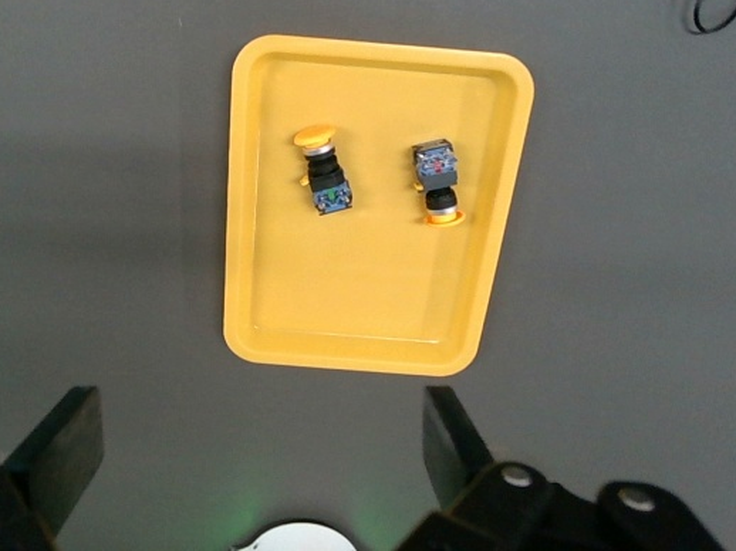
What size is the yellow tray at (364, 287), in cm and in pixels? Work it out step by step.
Actual size ≈ 26.4 cm
Edge pixels: (227, 195), (506, 218)
Size in pixels = sqrt((506 - 227)^2 + (218 - 195)^2) = 280 px
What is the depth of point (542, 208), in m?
0.543
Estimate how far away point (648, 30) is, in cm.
48.3
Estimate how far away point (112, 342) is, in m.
0.614
